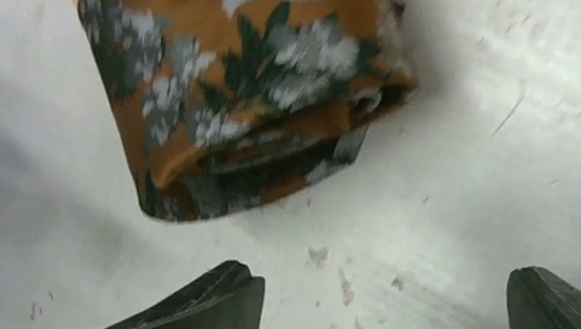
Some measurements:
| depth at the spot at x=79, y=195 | 12 inches |
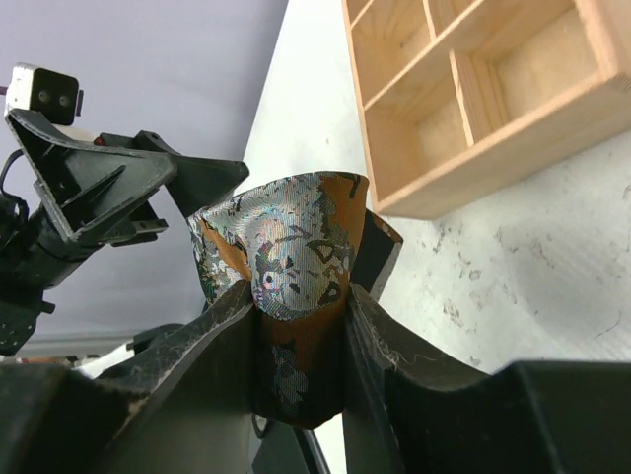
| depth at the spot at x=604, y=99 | 7 inches |
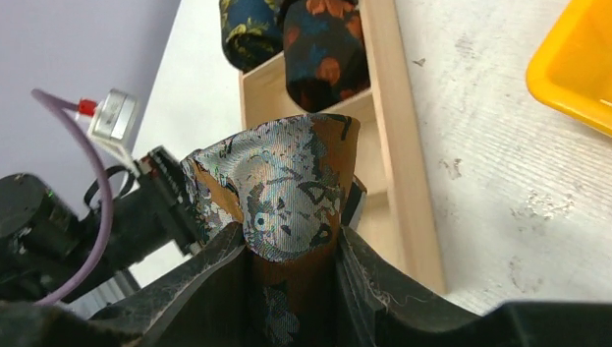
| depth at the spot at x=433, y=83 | 14 inches |
